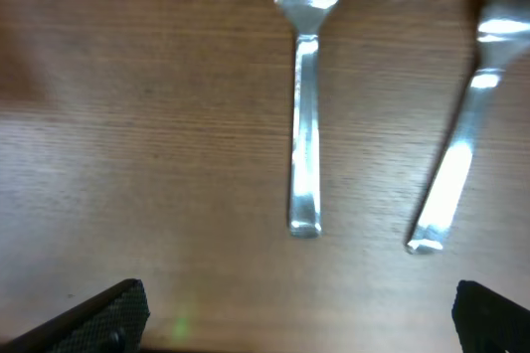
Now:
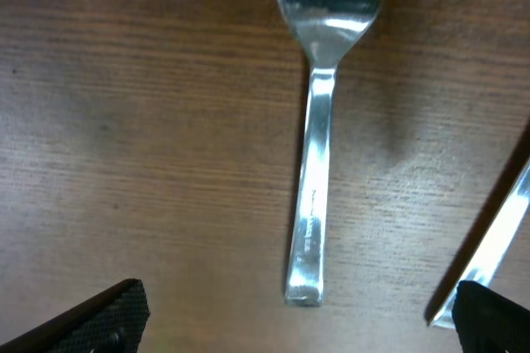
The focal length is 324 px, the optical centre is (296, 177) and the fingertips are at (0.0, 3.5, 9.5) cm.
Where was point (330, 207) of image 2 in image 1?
[321, 148]
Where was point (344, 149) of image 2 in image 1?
[328, 100]
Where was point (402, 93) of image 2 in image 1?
[367, 53]
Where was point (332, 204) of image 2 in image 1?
[323, 145]
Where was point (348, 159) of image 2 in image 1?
[332, 108]
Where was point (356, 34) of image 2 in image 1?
[328, 9]
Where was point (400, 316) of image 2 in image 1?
[384, 244]
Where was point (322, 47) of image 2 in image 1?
[304, 20]
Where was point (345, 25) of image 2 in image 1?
[320, 3]
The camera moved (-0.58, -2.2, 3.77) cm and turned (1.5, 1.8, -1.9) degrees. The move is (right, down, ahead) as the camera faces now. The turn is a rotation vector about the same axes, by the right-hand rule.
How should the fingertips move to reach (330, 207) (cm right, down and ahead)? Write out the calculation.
Same point in image 1: (321, 148)
Lens distortion: small
Without the rotation = (321, 148) rotated by (-1.5, -1.8, 1.9) degrees = (312, 157)
Shift in y = 157 - 207 = -50 px
Pixels from centre = 157 - 177 = -20 px
Depth = (focal length * move down - pixels from centre * move ahead) / shift = (324 * (-2.2) - (-20) * 3.77) / (-50) = (-712.8 - (-75.4)) / (-50) = -637.4 / (-50) = 12.7 cm
Right of the camera = (x - centre x) * depth / focal length = (330 - 296) * 12.7 / 324 = 1.3 cm
Down from the camera = (y - centre y) * depth / focal length = (207 - 177) * 12.7 / 324 = 1.2 cm
Offset = (right, down, depth) - fingertips = (1.3, 1.2, 12.7) - (0.0, 3.5, 9.5) = (1.3, -2.3, 3.2) cm
Would closing now pinch that exact spot? no
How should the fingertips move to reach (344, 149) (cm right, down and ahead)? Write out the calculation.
Same point in image 1: (328, 100)
Lens distortion: small
Without the rotation = (328, 100) rotated by (-1.5, -1.8, 1.9) degrees = (320, 110)
Shift in y = 110 - 149 = -39 px
Pixels from centre = 110 - 177 = -67 px
Depth = (focal length * move down - pixels from centre * move ahead) / shift = (324 * (-2.2) - (-67) * 3.77) / (-39) = (-712.8 - (-252.59)) / (-39) = -460.21 / (-39) = 11.8 cm
Right of the camera = (x - centre x) * depth / focal length = (344 - 296) * 11.8 / 324 = 1.7 cm
Down from the camera = (y - centre y) * depth / focal length = (149 - 177) * 11.8 / 324 = -1.0 cm
Offset = (right, down, depth) - fingertips = (1.7, -1.0, 11.8) - (0.0, 3.5, 9.5) = (1.7, -4.5, 2.3) cm
Would closing now pinch that exact spot? no
